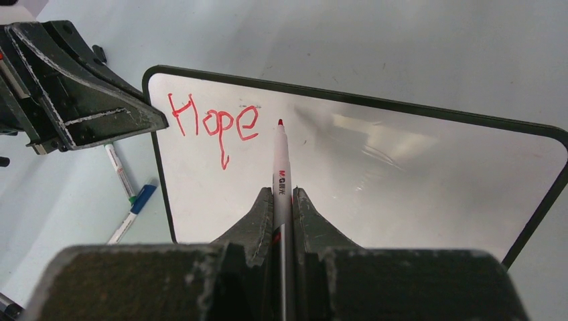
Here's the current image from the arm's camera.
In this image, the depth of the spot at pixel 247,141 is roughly 9 inches.
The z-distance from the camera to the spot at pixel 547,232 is 12 inches.
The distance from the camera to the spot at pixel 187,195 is 11 inches.
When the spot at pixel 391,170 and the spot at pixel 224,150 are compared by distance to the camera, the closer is the spot at pixel 391,170.
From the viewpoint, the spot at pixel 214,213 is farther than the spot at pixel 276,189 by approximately 6 inches.
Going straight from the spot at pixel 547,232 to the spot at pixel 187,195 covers 14 inches.
